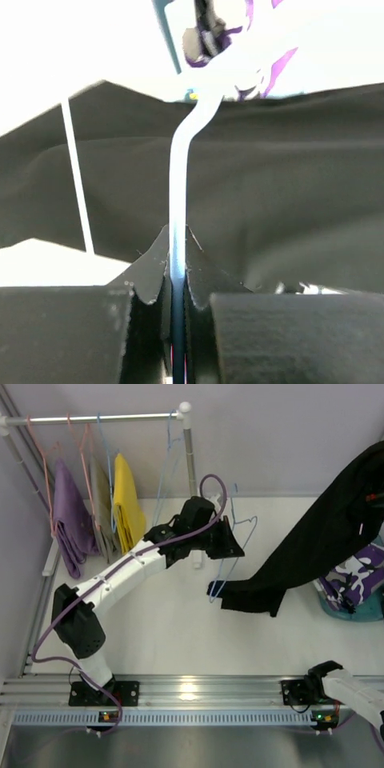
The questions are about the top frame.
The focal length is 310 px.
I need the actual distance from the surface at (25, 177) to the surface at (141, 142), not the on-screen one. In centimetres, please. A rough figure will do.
approximately 13 centimetres
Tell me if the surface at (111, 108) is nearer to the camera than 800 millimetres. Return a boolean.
true
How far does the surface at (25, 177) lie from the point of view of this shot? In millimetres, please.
approximately 302 millimetres
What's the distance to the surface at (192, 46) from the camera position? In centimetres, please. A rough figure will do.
approximately 32 centimetres
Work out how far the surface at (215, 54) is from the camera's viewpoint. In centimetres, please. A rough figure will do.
approximately 33 centimetres
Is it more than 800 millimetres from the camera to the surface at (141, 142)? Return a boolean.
false
